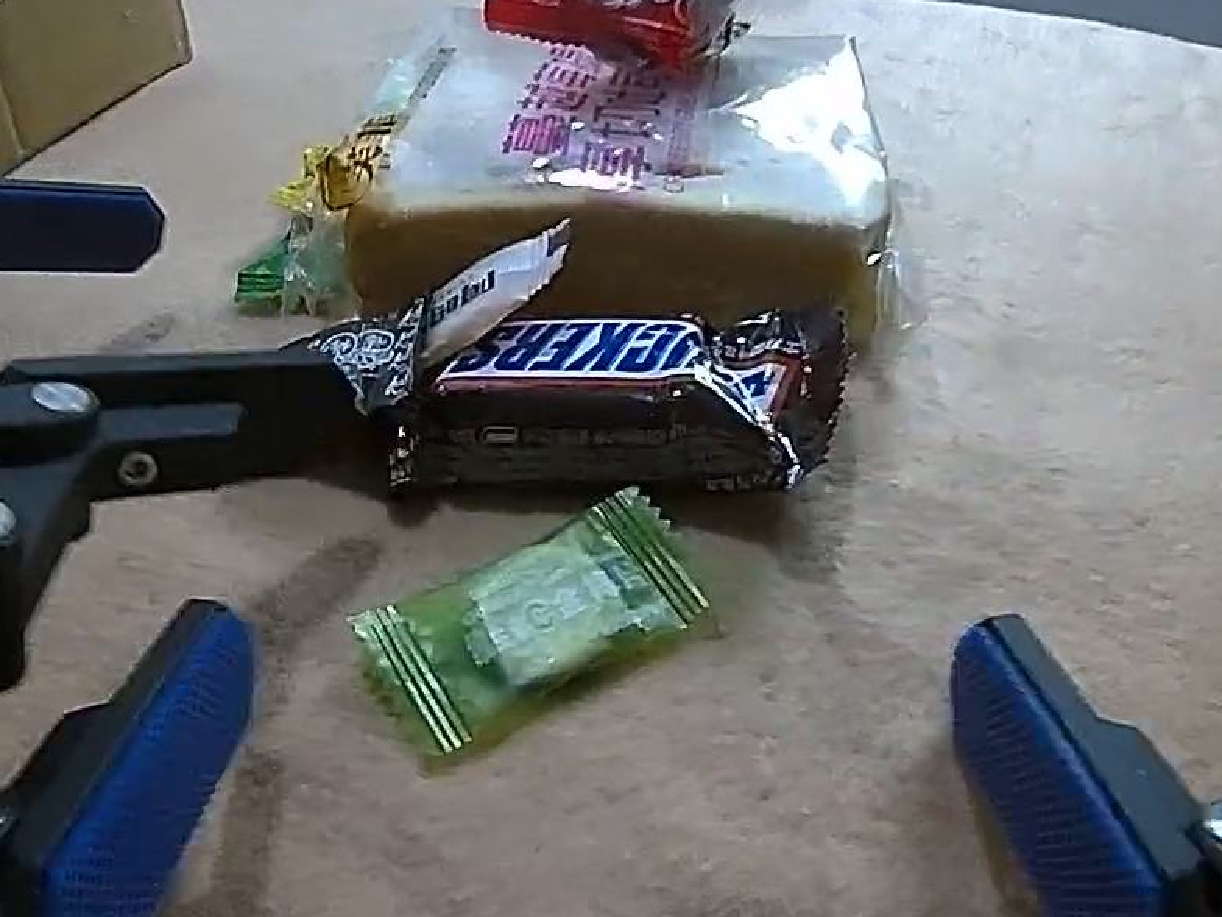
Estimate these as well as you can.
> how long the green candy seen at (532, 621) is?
~48 millimeters.
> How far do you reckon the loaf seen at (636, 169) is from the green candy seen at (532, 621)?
~87 millimeters.
